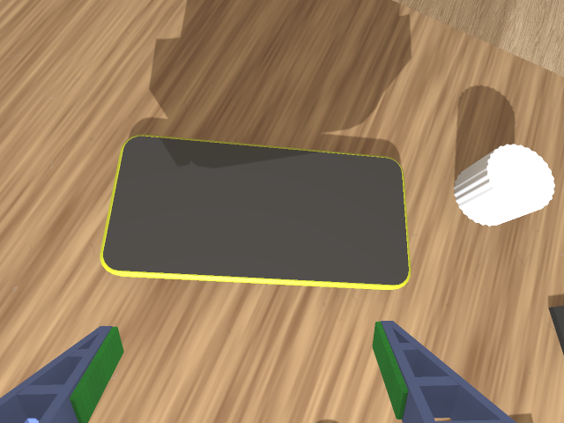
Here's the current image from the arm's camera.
Q: Please give distance of the phone at pixel x=256, y=215 from the cap at pixel x=504, y=185.
A: 127 millimeters.
Q: Give the depth of the cap at pixel x=504, y=185 relative to the camera.
A: 177 millimeters.
Q: i need the depth for the phone at pixel x=256, y=215
A: 179 millimeters.
Q: please estimate depth for the spot at x=523, y=174
A: 180 millimeters.
Q: What's the camera's distance to the spot at x=134, y=162?
A: 179 millimeters.
Q: Say the depth of the spot at x=415, y=101.
A: 222 millimeters.
Q: Give me the range from the camera to the spot at x=9, y=245.
A: 168 millimeters.
